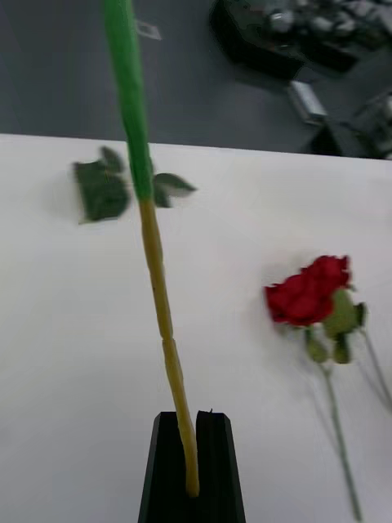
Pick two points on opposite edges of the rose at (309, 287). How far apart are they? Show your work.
True size: about 6.6 cm
Edge pixels: (300, 272), (325, 316)
Size in pixels = sqrt((325 - 300)^2 + (316 - 272)^2) = 51 px
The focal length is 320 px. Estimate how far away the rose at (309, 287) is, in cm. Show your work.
Distance from the camera = focal length * true size / size in pixels = 320 * 6.6 / 51 = 41.4 cm
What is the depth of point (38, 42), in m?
1.678
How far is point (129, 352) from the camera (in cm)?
35.2
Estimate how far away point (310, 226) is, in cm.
61.8
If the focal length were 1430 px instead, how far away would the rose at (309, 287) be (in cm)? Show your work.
Distance from the camera = focal length * true size / size in pixels = 1430 * 6.6 / 51 = 185.1 cm
